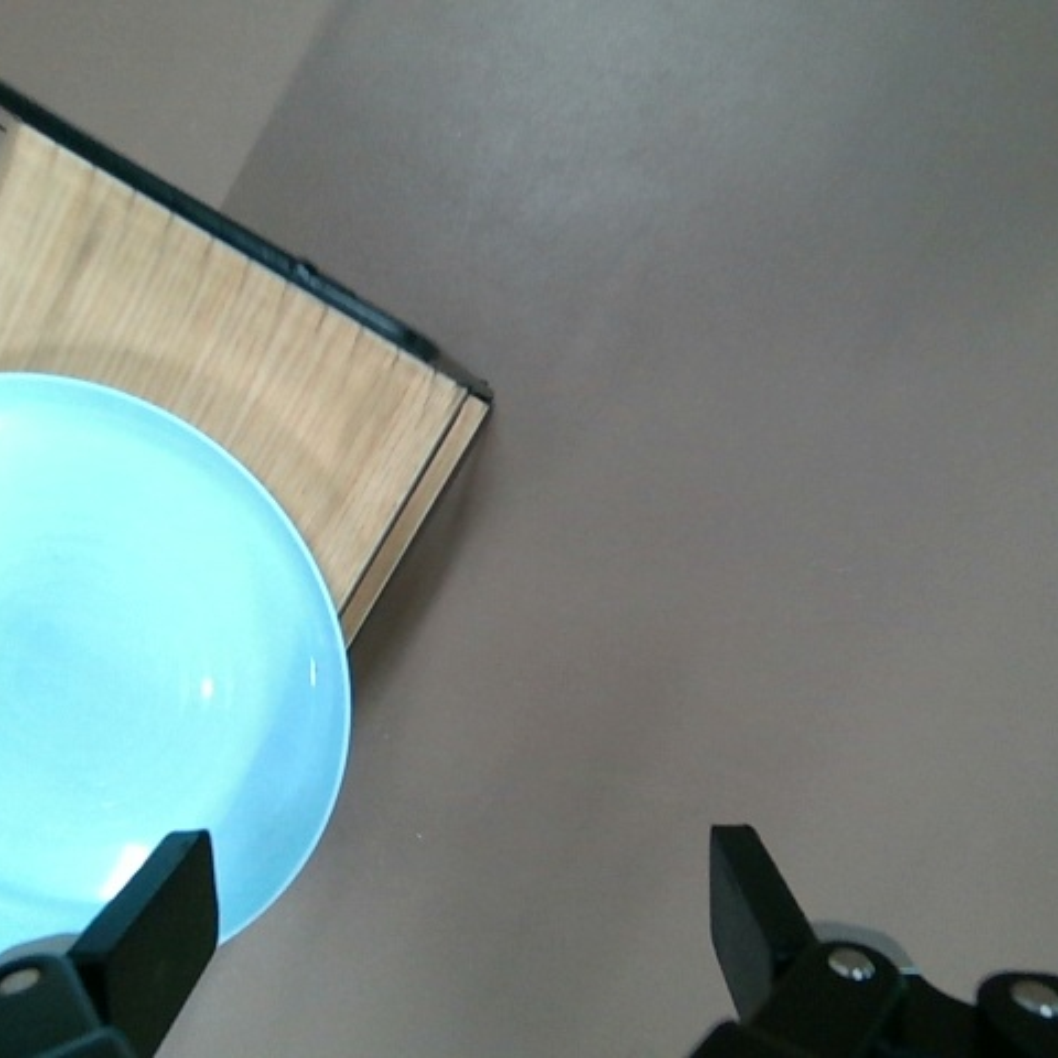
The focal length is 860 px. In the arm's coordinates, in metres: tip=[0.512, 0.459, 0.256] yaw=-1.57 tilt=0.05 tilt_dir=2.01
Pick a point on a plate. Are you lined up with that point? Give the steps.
Plate: pixel (76, 633)
Where the gripper would land: (517, 580)
Error right in the picture: about -0.127 m
Error up in the picture: about 0.017 m (measured in the arm's xy plane; from this camera angle, the point appears below the landing spot)
Picture right, in the arm's axes = (cos(yaw), sin(yaw)) = (cos(-1.57), sin(-1.57)) = (0.001, -1.000)
Picture up, in the arm's axes = (-sin(yaw), cos(yaw)) = (1.000, 0.001)
Move = error right * picture right + error up * picture up = -0.127 * (0.001, -1.000) + 0.017 * (1.000, 0.001) = (0.017, 0.127) m
New position = tip + move = (0.512, 0.459) + (0.017, 0.127) = (0.529, 0.586) m
Length of the move = sqrt(0.017^2 + 0.127^2) = 0.128 m
Lined up (within 0.02 m)? 0.128 >= 0.02, so no
